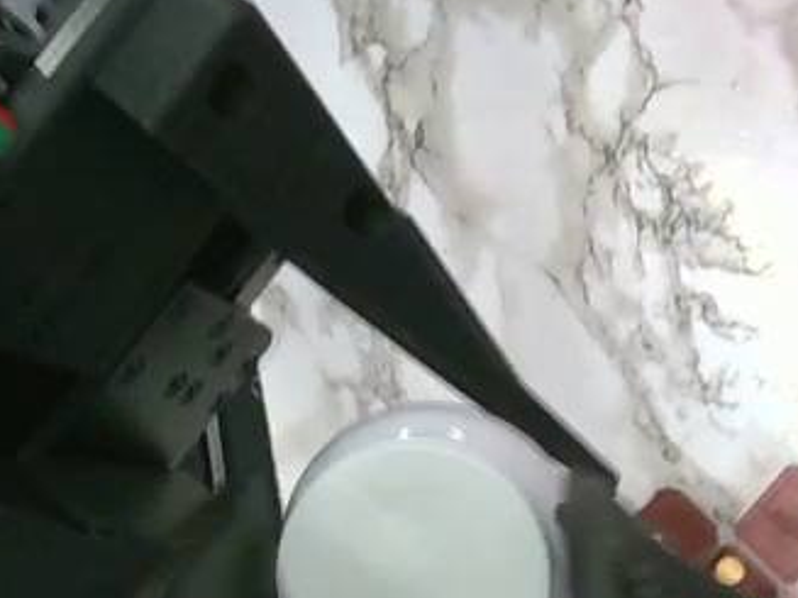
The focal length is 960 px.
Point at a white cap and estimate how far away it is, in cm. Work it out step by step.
Position in the image: (416, 582)
Edge pixels: (279, 578), (550, 578)
Apparent size = 550 − 279 = 271 px
Actual size ≈ 3.7 cm
Depth = focal length × actual size ÷ apparent size = 960 × 3.7 ÷ 271 = 13.1 cm
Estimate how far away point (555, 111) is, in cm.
43.2
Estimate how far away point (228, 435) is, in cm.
44.8
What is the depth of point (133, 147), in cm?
13.9
